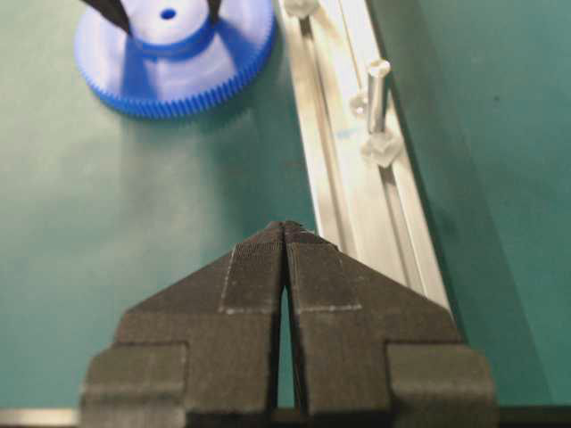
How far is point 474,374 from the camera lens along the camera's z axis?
7.8cm

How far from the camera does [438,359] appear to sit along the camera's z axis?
0.261ft

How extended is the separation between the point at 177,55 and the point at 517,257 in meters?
0.264

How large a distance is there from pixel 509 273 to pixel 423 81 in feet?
0.477

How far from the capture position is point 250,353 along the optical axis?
0.090m

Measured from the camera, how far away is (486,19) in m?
0.413

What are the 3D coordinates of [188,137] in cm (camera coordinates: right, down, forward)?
(-6.3, -5.8, 39.5)

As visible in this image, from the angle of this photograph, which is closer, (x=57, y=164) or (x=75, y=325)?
(x=75, y=325)

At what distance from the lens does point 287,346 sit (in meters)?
0.309

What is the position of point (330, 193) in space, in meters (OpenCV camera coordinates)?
(0.029, -0.017, 0.342)

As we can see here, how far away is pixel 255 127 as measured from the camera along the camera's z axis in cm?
39.1

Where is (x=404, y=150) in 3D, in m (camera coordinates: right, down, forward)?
(0.072, -0.043, 0.343)

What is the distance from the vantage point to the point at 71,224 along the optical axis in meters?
0.374

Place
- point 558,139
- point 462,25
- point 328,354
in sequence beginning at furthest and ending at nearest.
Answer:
point 462,25 > point 558,139 > point 328,354

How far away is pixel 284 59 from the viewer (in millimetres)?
416

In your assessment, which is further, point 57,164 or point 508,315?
point 57,164

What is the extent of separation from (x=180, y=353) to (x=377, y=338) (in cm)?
2.9

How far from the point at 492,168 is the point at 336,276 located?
0.909ft

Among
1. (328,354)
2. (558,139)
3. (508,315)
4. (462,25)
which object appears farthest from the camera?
(462,25)

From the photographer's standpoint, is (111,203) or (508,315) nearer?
(508,315)

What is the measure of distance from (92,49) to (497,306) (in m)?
0.335

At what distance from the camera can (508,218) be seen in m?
0.341

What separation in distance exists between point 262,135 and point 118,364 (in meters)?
0.318
